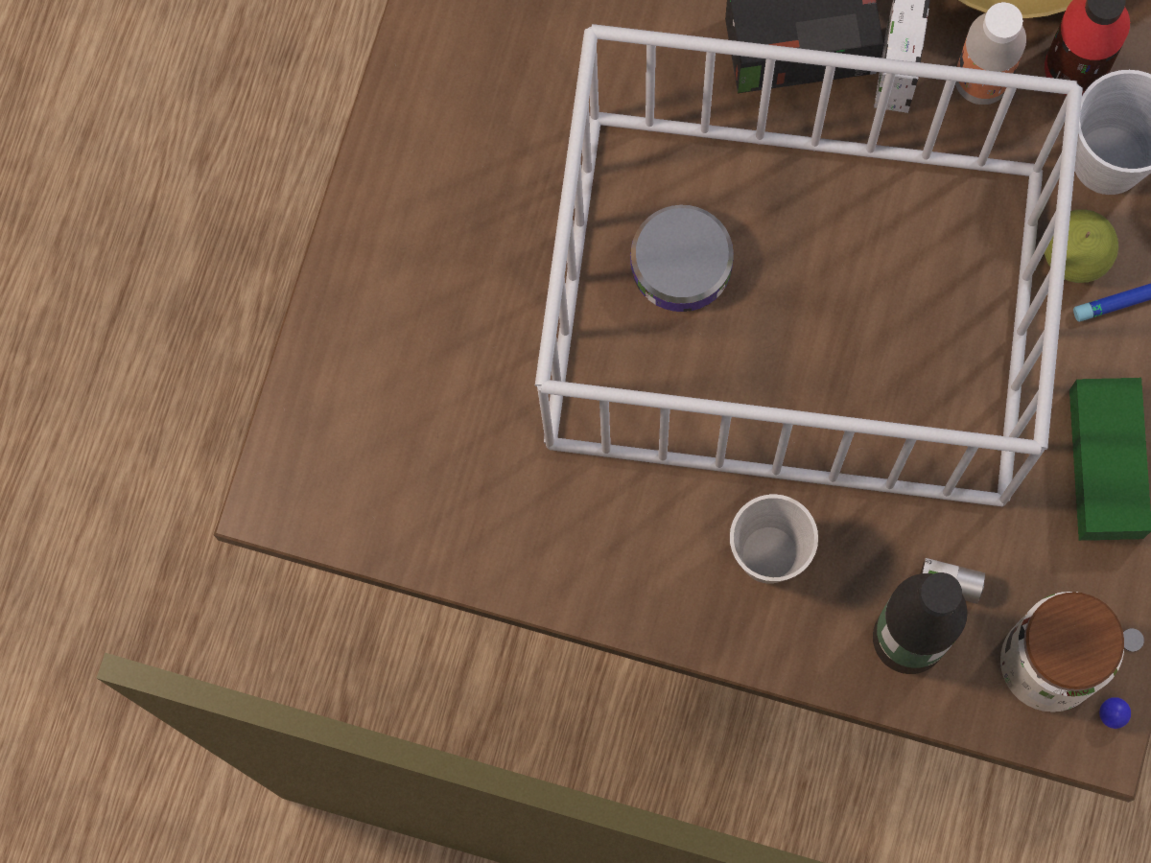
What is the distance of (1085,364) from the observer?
2222 mm

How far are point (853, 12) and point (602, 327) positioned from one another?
33.3 cm

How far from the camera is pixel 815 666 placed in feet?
7.13

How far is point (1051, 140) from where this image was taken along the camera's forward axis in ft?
7.10

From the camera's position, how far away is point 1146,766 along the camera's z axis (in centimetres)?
302.7

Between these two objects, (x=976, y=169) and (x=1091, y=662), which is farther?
(x=976, y=169)

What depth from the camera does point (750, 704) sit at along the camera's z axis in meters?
3.05

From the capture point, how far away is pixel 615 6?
229.9 cm

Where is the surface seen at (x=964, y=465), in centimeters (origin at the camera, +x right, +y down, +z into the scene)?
(30.1, 2.6, 206.8)

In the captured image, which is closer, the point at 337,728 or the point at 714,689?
the point at 337,728

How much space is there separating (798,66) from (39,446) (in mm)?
1255

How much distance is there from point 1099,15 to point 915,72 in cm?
18.1

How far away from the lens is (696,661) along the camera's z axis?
217.5 cm

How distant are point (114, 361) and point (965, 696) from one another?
1.34 m

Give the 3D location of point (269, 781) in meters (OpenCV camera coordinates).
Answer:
(-0.315, 0.361, 2.754)

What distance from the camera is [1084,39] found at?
7.098 feet
